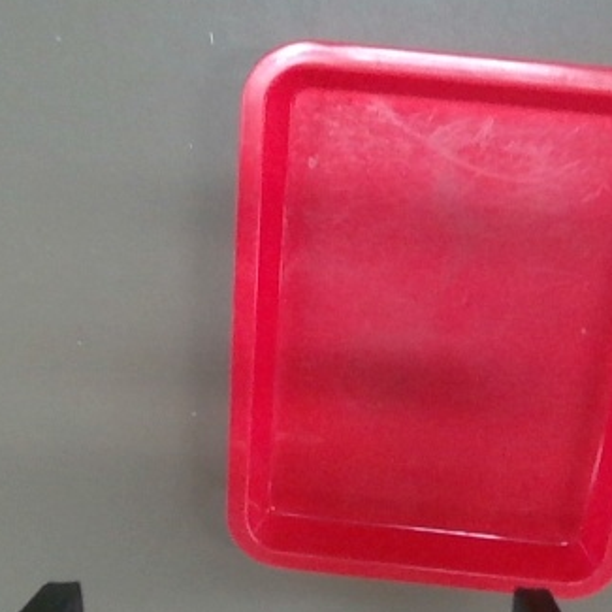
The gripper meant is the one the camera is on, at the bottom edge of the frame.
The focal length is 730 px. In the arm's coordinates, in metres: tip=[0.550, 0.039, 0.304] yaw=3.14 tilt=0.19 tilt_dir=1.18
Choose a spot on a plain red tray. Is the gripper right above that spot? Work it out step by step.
Plain red tray: at (471, 307)
Spot straight below the gripper: (366, 290)
Offset right in the picture ≈ 0.066 m
Offset up in the picture ≈ -0.011 m
Picture right, in the arm's axes = (cos(yaw), sin(yaw)) = (cos(3.14), sin(3.14)) = (-1.000, 0.002)
Picture up, in the arm's axes = (-sin(yaw), cos(yaw)) = (-0.002, -1.000)
Move = offset right × picture right + offset up × picture up = 0.066 × (-1.000, 0.002) + (-0.011) × (-0.002, -1.000) = (-0.066, 0.011) m
Target = tip + move = (0.550, 0.039) + (-0.066, 0.011) = (0.484, 0.050) m
Length of the move = √((-0.066)² + 0.011²) = 0.067 m
Lined up (within 0.02 m)? 0.067 ≥ 0.02, so no
